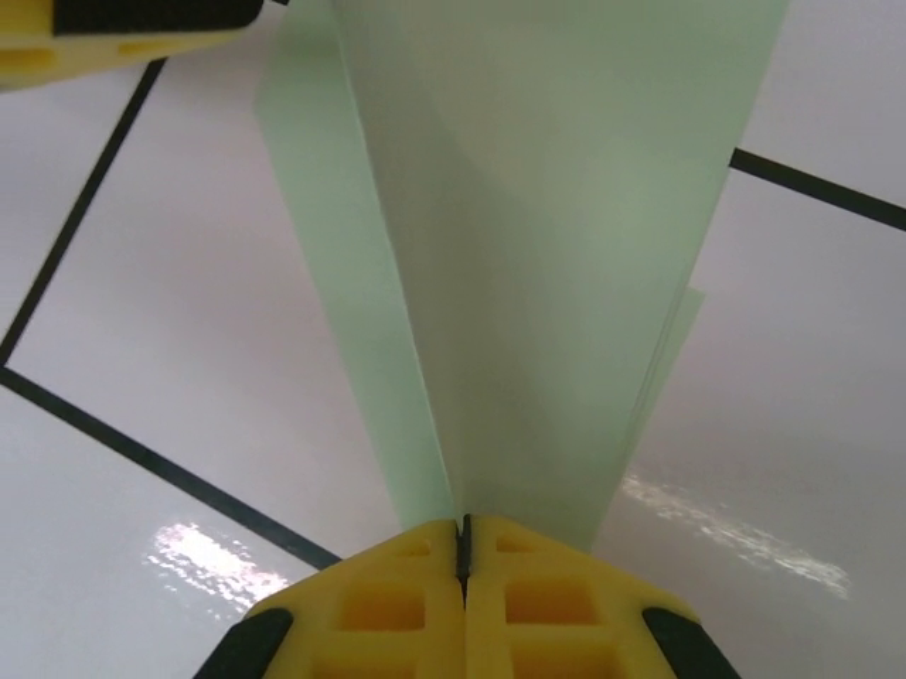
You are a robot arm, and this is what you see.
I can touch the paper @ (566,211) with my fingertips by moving 1.9 centimeters to the right, 4.8 centimeters up and 3.6 centimeters forward.
